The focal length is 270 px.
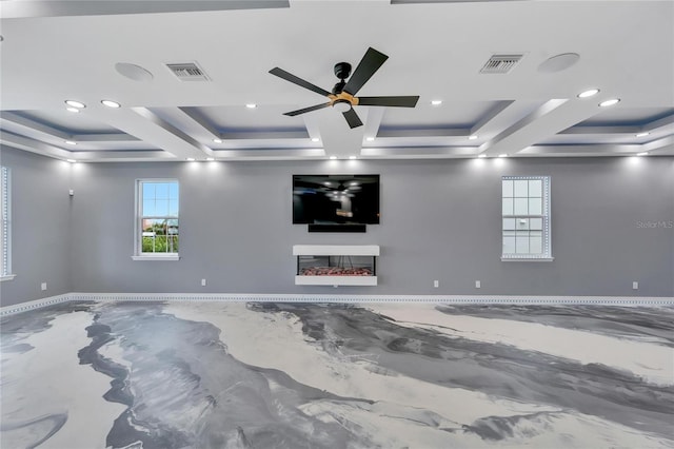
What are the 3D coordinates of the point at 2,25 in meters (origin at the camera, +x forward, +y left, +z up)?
(1.63, 2.04, 1.21)

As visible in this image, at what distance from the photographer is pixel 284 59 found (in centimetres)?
199

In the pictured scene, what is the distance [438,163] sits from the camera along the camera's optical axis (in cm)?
509

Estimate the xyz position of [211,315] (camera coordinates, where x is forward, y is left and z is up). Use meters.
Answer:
(4.26, 2.01, -1.45)

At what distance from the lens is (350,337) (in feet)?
11.3

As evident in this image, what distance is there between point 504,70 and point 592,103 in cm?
147

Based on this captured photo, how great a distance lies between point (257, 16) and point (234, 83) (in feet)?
2.89

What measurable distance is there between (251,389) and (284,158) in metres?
3.75

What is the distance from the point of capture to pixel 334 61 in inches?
78.6

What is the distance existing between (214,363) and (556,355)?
373cm

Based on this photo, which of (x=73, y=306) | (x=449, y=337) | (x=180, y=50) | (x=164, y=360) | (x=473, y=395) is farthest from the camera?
(x=73, y=306)

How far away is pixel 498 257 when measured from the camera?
500cm

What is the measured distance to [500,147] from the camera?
170 inches

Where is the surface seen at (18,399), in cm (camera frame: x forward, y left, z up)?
(219, 261, -144)

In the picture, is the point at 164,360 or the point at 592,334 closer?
the point at 164,360

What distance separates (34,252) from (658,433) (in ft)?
26.5

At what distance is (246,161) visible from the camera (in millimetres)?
5199

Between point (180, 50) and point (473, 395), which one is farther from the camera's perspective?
point (473, 395)

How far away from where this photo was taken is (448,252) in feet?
16.6

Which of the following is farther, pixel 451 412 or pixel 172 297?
pixel 172 297

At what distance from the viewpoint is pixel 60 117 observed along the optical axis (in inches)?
149

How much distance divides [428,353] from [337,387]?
3.95ft

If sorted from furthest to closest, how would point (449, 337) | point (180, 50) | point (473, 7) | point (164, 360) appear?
point (449, 337) > point (164, 360) > point (180, 50) > point (473, 7)
